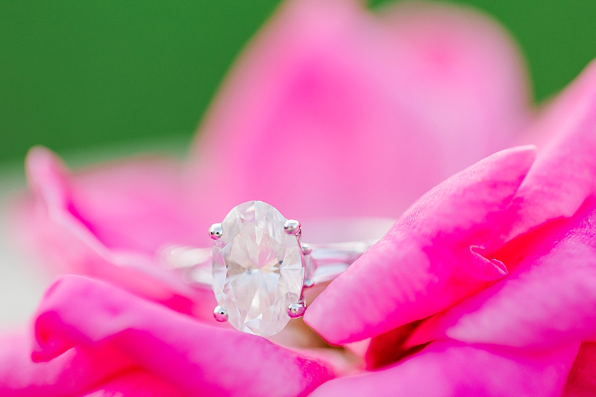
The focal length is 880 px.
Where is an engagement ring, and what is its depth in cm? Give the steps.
Location: (271, 263)
Opposite edges: (185, 280), (392, 223)
Apparent size = sqrt((392 - 185)**2 + (280 - 223)**2) = 215 px
True size ~ 1.4 cm
Distance from the camera = focal length * true size / apparent size = 880 * 1.4 / 215 = 5.7 cm
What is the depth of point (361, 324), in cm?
4.8
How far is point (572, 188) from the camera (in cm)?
4.8
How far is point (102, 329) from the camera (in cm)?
4.8
